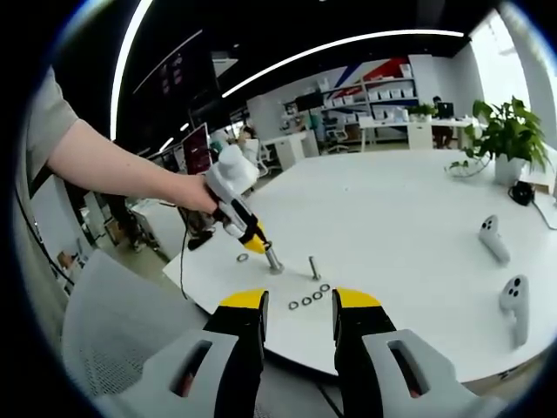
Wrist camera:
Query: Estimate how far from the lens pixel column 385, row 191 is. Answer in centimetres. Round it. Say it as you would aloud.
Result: Fifty-nine centimetres.
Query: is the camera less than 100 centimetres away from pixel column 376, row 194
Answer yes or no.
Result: Yes.
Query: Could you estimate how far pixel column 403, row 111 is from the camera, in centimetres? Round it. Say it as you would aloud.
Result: Two hundred fifty-one centimetres.
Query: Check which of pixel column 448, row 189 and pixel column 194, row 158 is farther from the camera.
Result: Pixel column 194, row 158.
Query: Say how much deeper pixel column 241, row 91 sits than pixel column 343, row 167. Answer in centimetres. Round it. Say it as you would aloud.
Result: Four hundred sixty-five centimetres.
